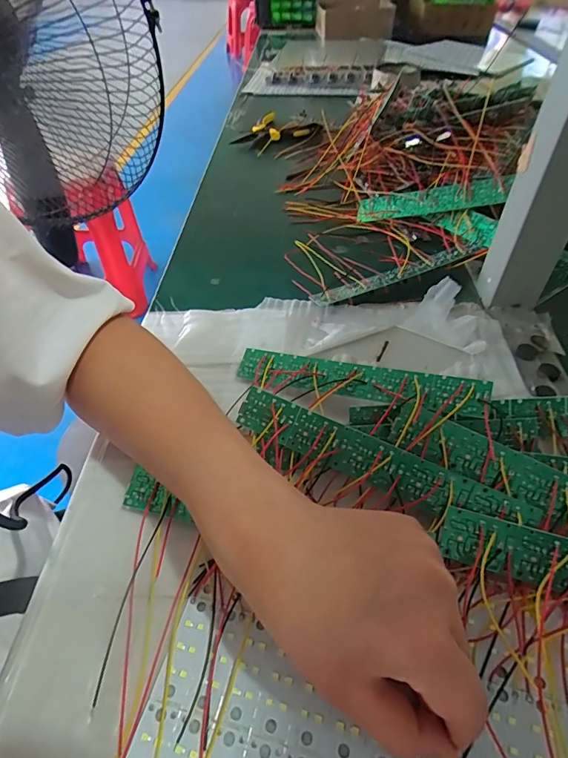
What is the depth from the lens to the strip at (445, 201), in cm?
46.5
